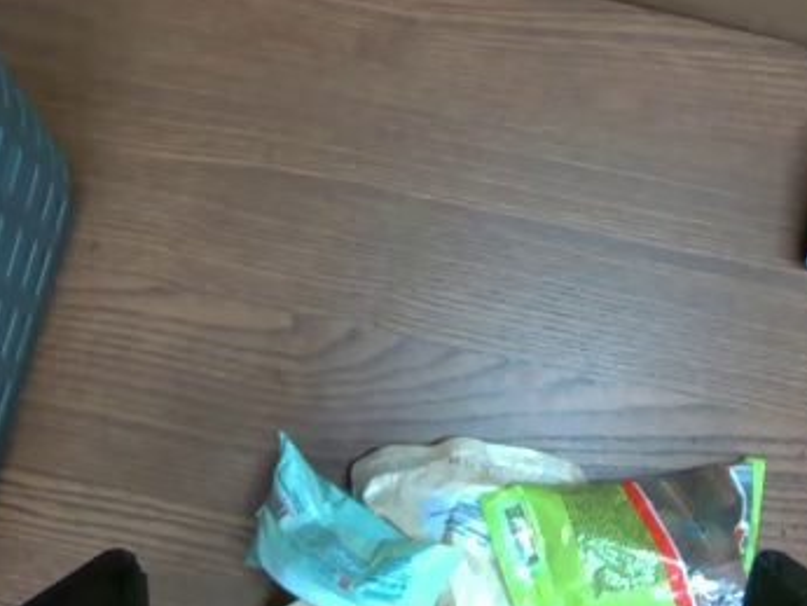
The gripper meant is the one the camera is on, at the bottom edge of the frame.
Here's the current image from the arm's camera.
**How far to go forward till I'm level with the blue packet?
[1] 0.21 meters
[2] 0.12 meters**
1

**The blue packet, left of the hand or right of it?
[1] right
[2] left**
2

